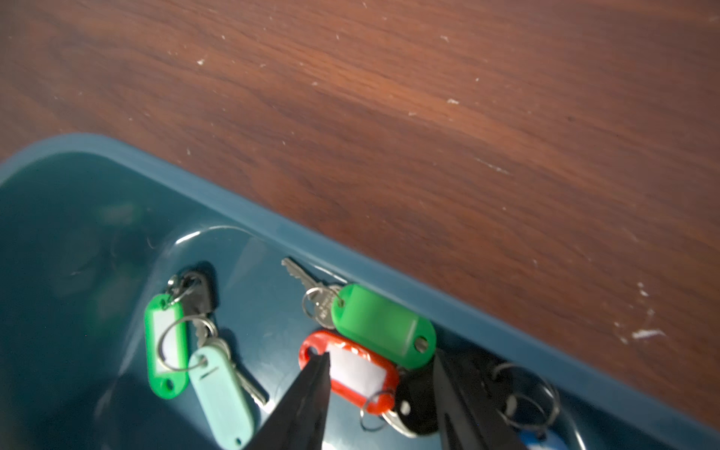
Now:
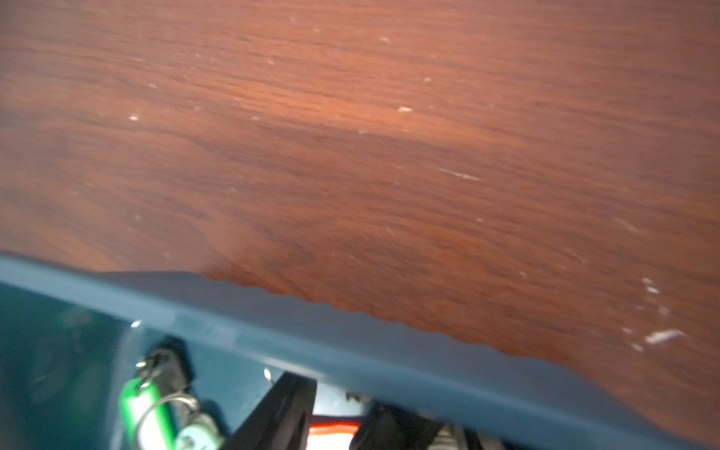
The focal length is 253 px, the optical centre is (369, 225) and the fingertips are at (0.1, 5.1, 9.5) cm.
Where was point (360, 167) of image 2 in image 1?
[405, 144]
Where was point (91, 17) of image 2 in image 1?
out of view
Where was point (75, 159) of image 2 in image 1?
[136, 89]
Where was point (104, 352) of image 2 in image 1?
[137, 264]
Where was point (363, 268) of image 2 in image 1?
[393, 232]
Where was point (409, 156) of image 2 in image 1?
[450, 143]
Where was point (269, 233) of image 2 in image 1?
[311, 187]
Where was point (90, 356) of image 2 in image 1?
[120, 266]
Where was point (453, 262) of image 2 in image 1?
[475, 241]
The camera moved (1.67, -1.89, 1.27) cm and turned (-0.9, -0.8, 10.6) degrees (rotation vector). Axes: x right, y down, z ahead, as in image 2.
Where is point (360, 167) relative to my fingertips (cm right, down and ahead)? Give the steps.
Same point in image 1: (405, 144)
Lens distortion: small
With the camera's turn undone = (405, 144) rotated by (0.9, 0.8, -10.6) degrees = (393, 134)
Disparity in x = 393 − 360 = 33 px
Pixels from centre = 393 − 369 = 24 px
Depth = (focal length × move right − pixels from centre × move ahead) ÷ disparity = (253 × 1.67 − 24 × 1.27) ÷ 33 = (422.51 − 30.48) ÷ 33 = 392.03 ÷ 33 = 11.9 cm
Right of the camera ≈ -0.4 cm
Down from the camera ≈ -2.5 cm
Offset = (right, down, depth) − fingertips = (-0.4, -2.5, 11.9) − (0.1, 5.1, 9.5) = (-0.5, -7.6, 2.4) cm
Is that point where the fingertips would close? no
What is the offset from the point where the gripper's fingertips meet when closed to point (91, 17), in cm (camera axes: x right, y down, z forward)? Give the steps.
Same point in image 1: out of view, so can't triangulate
Depth ≈ 16.2 cm
Right of the camera ≈ -17.9 cm
Down from the camera ≈ -12.4 cm
Offset = (right, down, depth) − fingertips = (-17.9, -12.4, 16.2) − (0.1, 5.1, 9.5) = (-18.0, -17.5, 6.7) cm
Is that point where the fingertips would close? no
